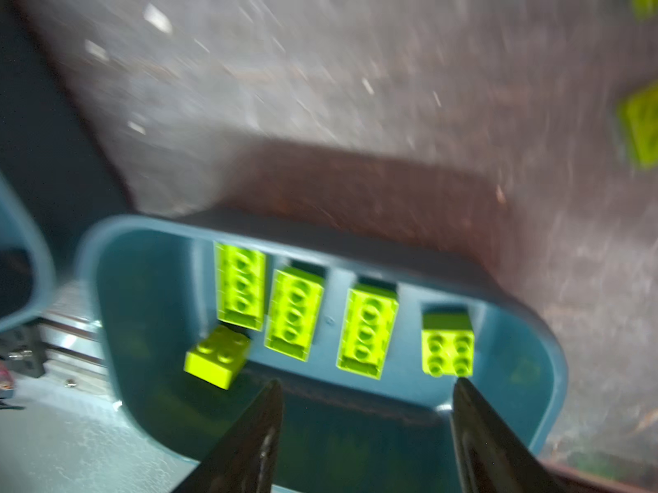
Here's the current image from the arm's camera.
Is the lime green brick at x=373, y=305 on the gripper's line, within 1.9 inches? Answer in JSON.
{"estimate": true}
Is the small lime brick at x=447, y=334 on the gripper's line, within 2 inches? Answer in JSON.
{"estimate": false}
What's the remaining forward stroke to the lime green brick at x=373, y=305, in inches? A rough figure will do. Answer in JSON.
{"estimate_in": 3}
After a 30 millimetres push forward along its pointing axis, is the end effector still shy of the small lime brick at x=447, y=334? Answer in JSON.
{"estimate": true}
